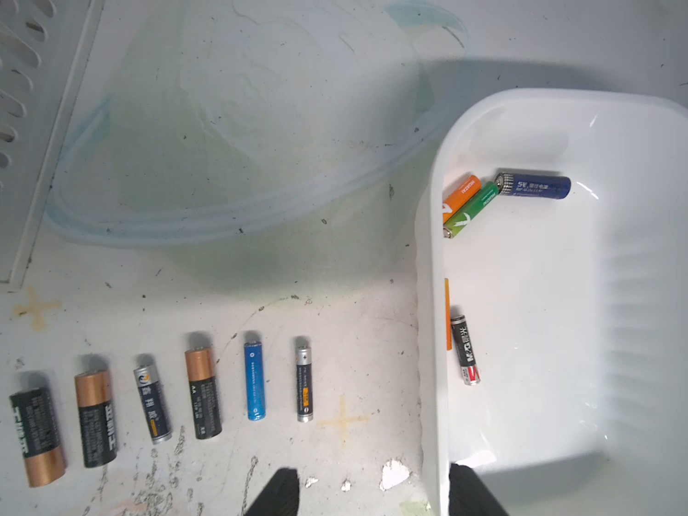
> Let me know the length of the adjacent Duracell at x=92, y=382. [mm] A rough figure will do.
approximately 49 mm
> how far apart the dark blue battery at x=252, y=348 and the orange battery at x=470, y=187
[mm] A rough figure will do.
approximately 162 mm
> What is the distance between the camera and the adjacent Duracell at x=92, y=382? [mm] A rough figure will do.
approximately 169 mm
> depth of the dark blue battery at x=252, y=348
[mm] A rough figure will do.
approximately 182 mm
